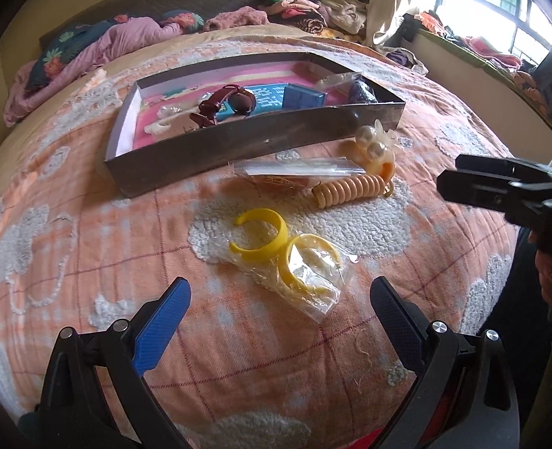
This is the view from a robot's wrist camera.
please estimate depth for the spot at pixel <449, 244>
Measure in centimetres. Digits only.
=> 14.1
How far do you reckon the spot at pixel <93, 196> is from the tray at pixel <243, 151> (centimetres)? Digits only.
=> 14.4
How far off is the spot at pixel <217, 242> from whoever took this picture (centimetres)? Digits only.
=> 13.6
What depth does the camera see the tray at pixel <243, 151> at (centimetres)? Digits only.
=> 16.8
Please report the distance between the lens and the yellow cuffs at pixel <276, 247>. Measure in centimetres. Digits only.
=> 12.3
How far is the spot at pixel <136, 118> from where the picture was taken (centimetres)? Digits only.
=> 21.8
